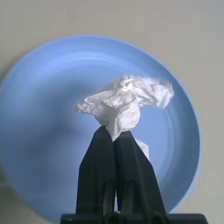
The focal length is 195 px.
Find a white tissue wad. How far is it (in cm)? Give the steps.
Position in the image: (125, 103)
Endpoints: (114, 81), (139, 119)
Size in the image = √((139 - 114)² + (119 - 81)²) = 45 px
Real size ≈ 2.9 cm
Depth = focal length × real size / size in the image = 195 × 2.9 / 45 = 12.6 cm
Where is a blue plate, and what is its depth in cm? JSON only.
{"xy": [39, 138], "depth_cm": 18.2}
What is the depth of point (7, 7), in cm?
23.8
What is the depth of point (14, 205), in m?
0.170
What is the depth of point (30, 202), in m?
0.149
